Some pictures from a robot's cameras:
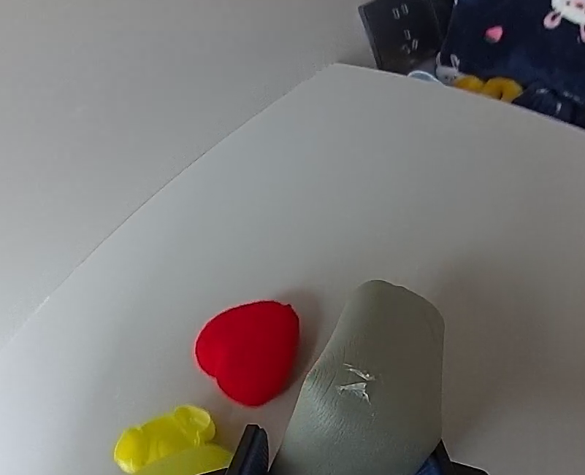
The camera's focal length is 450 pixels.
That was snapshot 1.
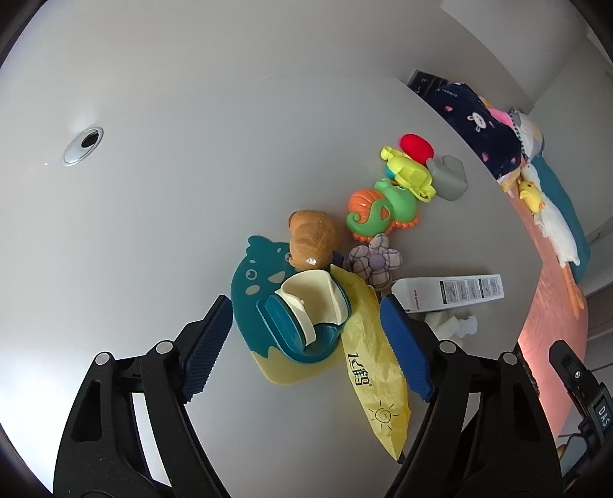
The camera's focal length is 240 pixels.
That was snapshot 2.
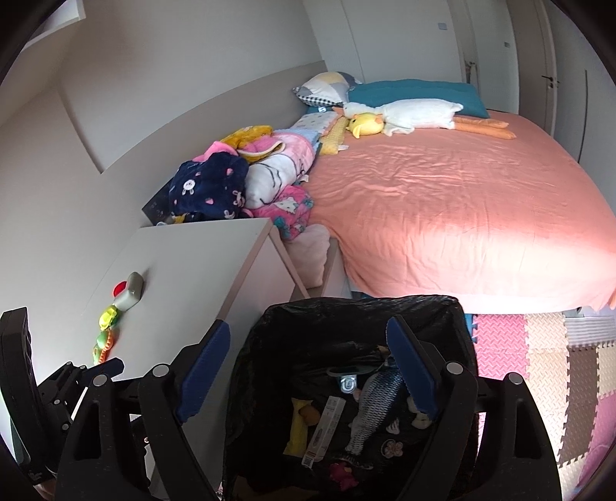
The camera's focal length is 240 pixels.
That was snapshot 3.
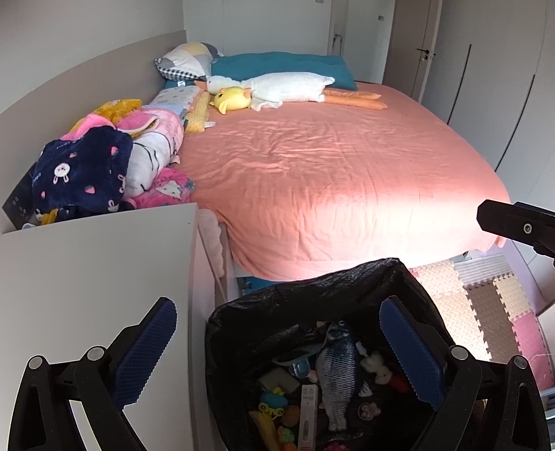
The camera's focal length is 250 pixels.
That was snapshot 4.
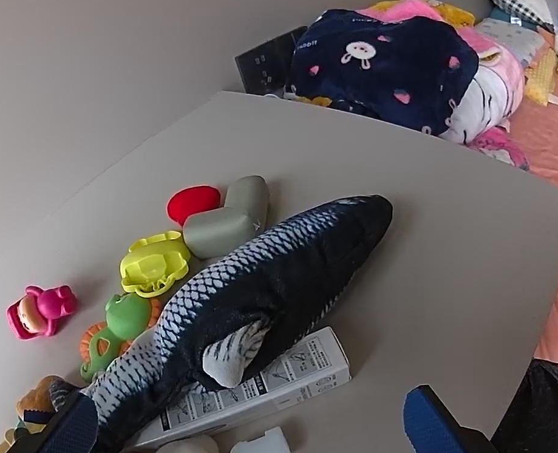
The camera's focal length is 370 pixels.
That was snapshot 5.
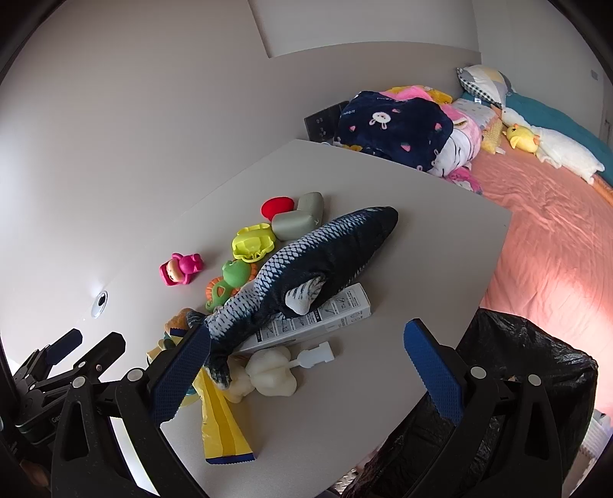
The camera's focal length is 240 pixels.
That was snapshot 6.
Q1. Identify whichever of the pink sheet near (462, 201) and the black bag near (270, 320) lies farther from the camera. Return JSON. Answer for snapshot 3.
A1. {"answer": "pink sheet"}

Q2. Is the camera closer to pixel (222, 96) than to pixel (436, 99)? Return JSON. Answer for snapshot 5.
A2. {"answer": false}

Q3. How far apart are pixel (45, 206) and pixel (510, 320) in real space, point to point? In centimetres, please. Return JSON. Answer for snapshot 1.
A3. {"answer_cm": 29.9}

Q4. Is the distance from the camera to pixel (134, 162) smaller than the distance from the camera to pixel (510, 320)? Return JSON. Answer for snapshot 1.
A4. {"answer": false}

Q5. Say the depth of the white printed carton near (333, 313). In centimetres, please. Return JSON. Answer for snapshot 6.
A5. {"answer_cm": 19.6}

